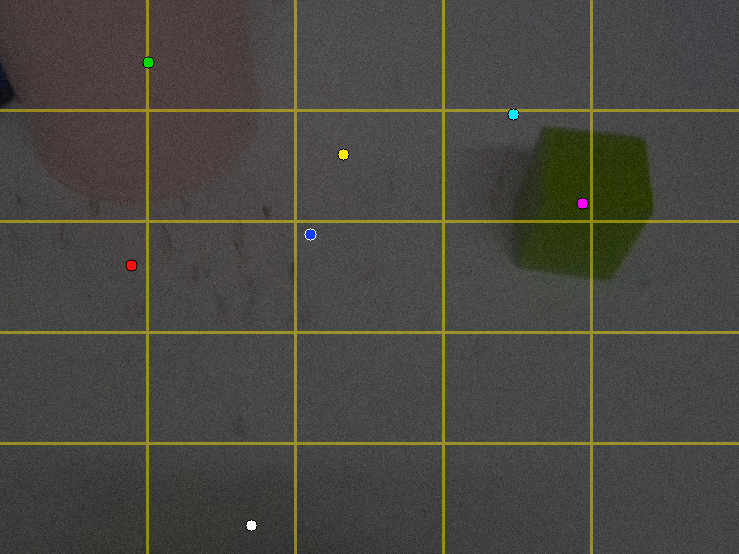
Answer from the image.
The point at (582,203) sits 19.3 centimetres from the camera.
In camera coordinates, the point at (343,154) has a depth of 24.1 centimetres.
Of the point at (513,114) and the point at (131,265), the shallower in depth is the point at (131,265).
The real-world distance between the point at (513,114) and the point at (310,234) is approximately 9.6 centimetres.
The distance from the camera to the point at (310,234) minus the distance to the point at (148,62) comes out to 3.6 centimetres.
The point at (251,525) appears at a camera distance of 16.0 centimetres.
